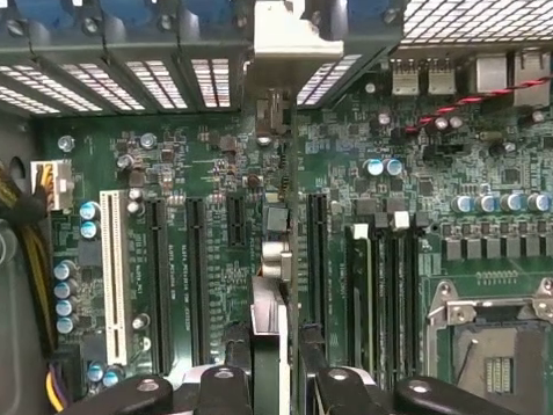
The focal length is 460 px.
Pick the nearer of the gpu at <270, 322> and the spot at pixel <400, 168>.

The gpu at <270, 322>

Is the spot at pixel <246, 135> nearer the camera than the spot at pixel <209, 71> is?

No

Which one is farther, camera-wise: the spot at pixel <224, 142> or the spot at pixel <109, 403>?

The spot at pixel <224, 142>

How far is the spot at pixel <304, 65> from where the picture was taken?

Roughly 126 millimeters

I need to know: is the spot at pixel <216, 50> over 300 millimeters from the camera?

No

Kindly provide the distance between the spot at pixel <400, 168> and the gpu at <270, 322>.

Roughly 126 millimeters

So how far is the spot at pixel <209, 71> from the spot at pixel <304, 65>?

Roughly 41 millimeters

